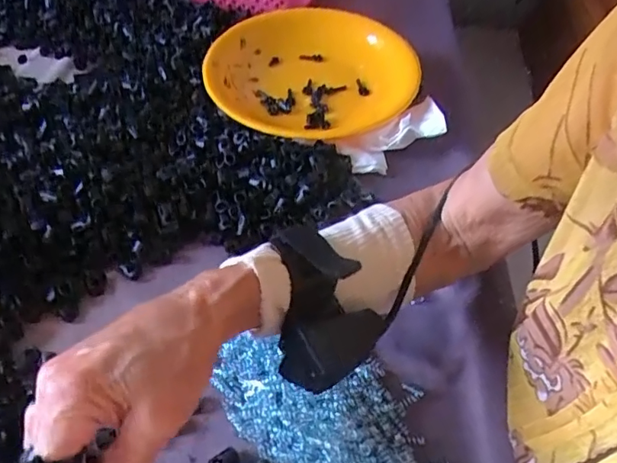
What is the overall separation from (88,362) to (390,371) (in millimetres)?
243

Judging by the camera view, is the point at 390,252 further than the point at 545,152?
Yes

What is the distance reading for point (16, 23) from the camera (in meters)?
0.704

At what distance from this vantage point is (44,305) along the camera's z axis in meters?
0.414

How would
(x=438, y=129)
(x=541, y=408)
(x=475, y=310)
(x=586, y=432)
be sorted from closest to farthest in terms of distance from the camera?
(x=586, y=432), (x=541, y=408), (x=475, y=310), (x=438, y=129)

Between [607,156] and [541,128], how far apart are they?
0.042 metres

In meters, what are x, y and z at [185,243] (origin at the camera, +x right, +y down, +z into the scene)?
(-0.110, 0.011, 0.468)

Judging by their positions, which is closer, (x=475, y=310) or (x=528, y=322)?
(x=528, y=322)

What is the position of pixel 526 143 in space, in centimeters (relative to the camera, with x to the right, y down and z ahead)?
(12.1, -4.9, 29.6)

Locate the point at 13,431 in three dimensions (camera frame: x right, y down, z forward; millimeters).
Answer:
(-193, 130, 338)

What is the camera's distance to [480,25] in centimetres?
180.0

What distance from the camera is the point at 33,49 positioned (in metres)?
0.680

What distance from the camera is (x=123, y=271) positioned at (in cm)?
44.6

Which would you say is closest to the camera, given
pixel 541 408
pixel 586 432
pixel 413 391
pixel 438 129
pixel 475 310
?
pixel 586 432

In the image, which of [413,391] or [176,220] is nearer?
[413,391]

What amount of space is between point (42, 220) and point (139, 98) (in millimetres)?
197

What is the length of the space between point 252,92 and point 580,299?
466 millimetres

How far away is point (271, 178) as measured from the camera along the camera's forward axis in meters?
0.499

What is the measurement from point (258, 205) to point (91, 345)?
265mm

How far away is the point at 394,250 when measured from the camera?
34.6cm

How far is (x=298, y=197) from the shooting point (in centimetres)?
49.0

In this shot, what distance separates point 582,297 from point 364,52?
19.52 inches

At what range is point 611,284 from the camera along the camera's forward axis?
250 mm
